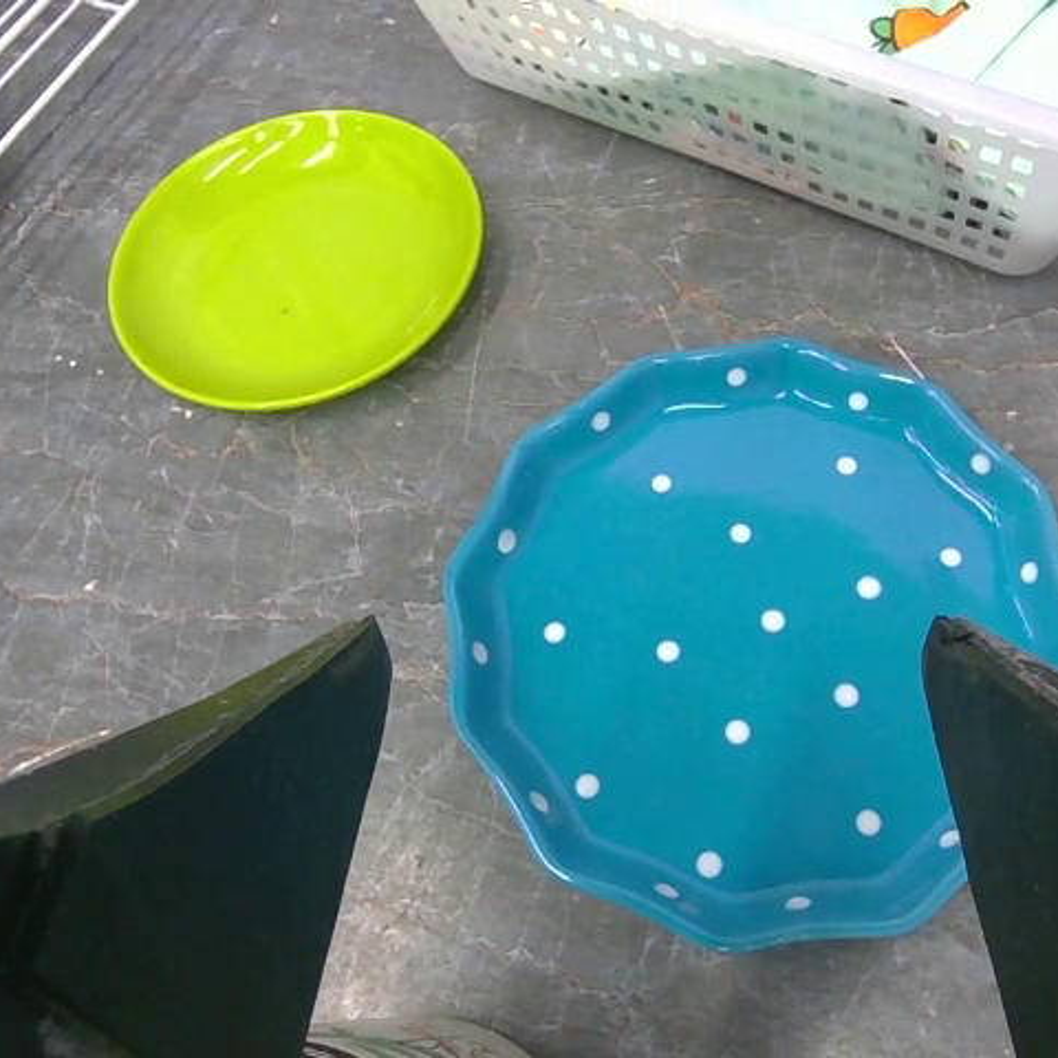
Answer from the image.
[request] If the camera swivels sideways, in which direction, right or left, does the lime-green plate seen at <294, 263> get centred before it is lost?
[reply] left
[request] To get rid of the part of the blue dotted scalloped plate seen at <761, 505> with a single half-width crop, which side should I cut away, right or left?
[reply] right
